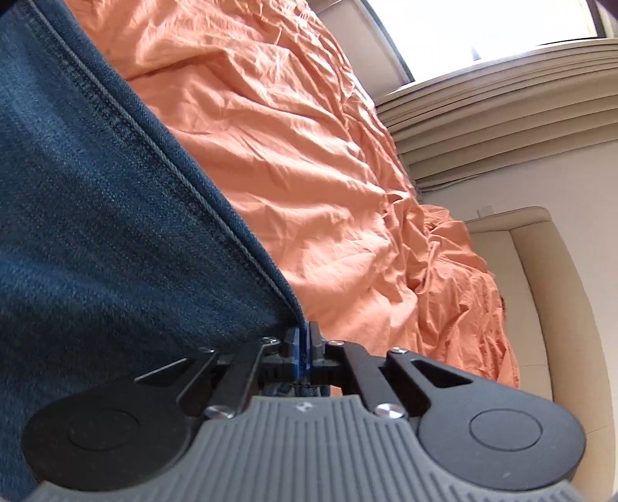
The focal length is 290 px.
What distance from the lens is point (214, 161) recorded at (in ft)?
0.611

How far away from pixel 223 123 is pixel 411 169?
1.474 meters

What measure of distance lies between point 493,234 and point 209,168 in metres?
1.204

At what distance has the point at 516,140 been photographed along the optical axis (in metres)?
1.118

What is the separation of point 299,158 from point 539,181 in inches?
58.75

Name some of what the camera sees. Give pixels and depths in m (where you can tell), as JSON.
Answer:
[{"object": "bright window", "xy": [482, 27]}, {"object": "jeans", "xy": [96, 212]}, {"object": "sheet", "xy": [309, 173], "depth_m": 0.277}]

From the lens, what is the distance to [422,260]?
21.95 inches

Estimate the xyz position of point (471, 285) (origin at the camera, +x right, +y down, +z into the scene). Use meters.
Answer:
(0.382, 0.059, 0.589)

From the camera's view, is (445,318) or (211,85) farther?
(445,318)

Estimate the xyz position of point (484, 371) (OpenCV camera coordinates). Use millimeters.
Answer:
(377, 236, 489)

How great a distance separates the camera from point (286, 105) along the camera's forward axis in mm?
296

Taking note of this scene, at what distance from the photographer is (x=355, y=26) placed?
1.016 metres

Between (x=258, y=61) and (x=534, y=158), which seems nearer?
(x=258, y=61)

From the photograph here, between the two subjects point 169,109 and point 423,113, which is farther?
point 423,113

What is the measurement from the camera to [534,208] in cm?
94.4

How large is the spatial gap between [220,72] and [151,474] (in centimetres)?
27.3

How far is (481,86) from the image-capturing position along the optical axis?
38.55 inches

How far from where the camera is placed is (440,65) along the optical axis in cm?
117.6
